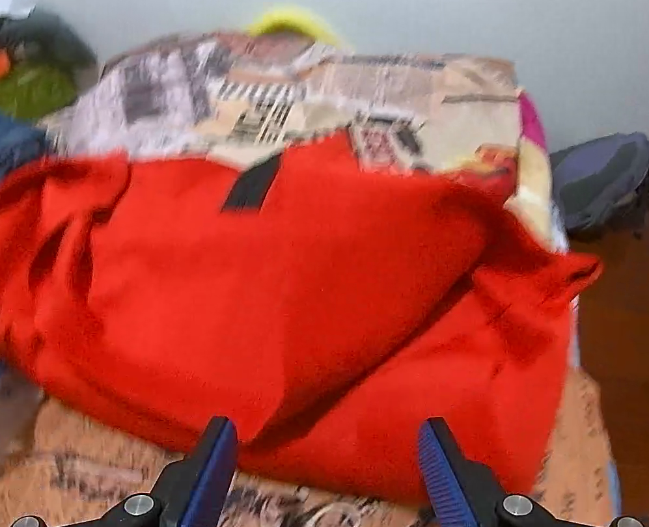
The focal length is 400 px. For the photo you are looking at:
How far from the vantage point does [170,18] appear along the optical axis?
47.31 inches

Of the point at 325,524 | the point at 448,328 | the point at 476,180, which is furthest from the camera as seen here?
the point at 476,180

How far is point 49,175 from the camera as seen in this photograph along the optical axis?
0.971ft

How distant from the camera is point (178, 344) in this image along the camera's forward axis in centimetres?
19.4

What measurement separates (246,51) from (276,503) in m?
0.685

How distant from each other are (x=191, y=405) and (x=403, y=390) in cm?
9.8

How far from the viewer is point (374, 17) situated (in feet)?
3.697

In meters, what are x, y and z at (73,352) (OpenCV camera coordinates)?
(-0.148, 0.047, 0.199)

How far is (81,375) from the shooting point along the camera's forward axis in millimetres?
193

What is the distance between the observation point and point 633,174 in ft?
3.127

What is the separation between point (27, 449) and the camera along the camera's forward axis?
174 mm

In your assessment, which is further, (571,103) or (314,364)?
(571,103)

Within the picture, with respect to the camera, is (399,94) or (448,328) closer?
(448,328)

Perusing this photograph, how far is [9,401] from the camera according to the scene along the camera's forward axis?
8.49 inches

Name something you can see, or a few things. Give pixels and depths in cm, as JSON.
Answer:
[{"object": "dark backpack", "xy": [603, 184], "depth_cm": 101.5}]

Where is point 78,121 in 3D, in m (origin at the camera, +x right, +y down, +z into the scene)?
(-0.383, -0.242, 0.523)

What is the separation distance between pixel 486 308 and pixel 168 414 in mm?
165

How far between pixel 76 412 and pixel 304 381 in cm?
15.4
